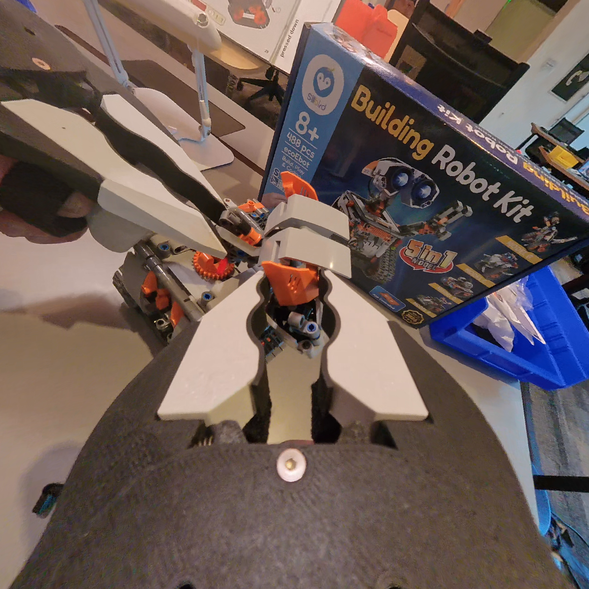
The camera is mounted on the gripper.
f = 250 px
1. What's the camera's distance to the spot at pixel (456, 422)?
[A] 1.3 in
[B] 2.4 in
[B]
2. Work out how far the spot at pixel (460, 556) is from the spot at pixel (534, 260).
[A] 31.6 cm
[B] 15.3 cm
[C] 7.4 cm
[A]
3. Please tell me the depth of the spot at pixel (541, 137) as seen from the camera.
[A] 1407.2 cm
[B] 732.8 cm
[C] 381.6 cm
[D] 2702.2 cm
[C]
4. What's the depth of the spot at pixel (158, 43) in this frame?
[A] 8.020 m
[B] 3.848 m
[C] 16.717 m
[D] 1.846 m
[D]
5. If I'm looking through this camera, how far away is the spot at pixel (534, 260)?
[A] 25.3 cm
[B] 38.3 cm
[A]
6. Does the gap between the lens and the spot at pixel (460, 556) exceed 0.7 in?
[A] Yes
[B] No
[A]
